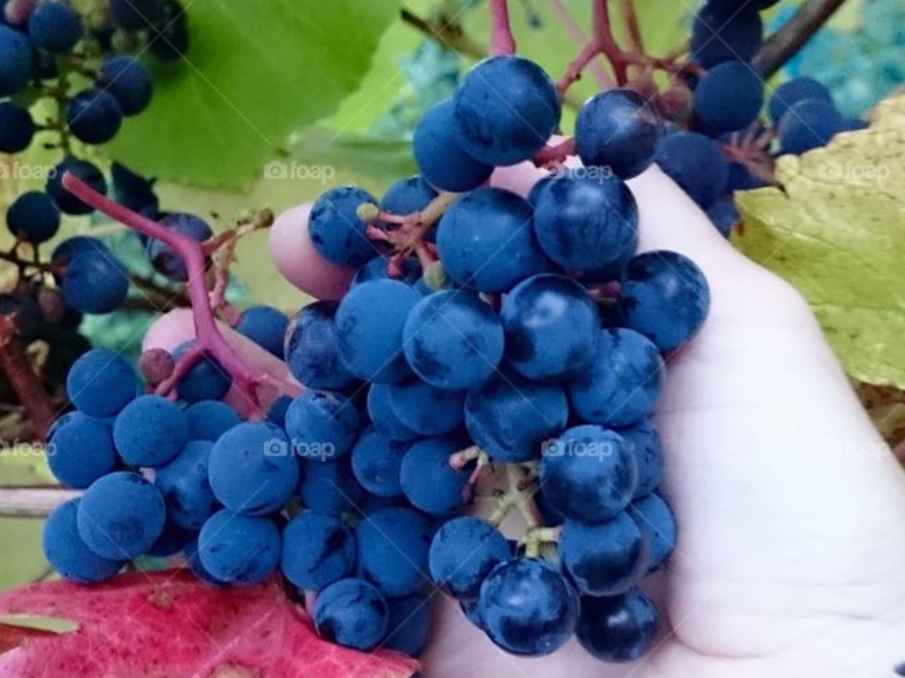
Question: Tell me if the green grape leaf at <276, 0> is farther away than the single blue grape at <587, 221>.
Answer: Yep

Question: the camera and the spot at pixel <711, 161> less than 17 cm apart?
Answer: Nope

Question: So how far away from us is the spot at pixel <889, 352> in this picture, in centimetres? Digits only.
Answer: 33.8

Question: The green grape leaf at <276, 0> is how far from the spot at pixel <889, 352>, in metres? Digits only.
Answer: 0.177

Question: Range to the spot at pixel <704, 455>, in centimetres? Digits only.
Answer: 33.5

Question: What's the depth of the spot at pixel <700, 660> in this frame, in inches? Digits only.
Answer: 13.6

